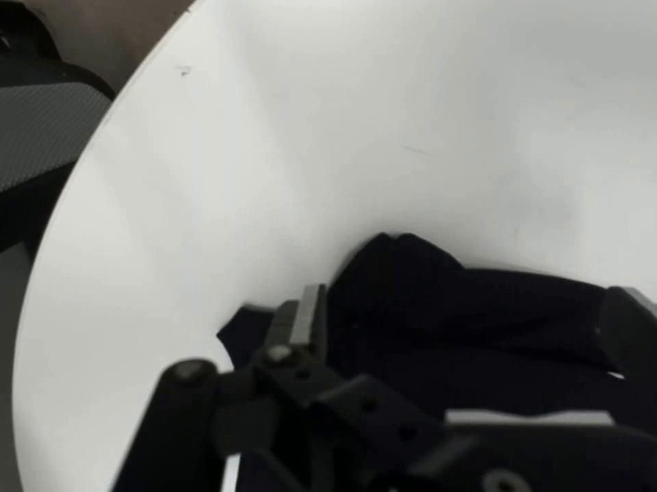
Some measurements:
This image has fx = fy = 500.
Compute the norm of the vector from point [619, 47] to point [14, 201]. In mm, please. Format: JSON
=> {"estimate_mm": 379}
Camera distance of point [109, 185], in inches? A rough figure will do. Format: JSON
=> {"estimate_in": 11}
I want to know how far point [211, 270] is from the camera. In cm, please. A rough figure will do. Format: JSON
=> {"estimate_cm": 28}
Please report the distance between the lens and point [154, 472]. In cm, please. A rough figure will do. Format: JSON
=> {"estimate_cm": 9}
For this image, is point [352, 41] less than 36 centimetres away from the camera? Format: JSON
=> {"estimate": true}
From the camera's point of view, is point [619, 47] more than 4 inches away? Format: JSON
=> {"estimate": true}
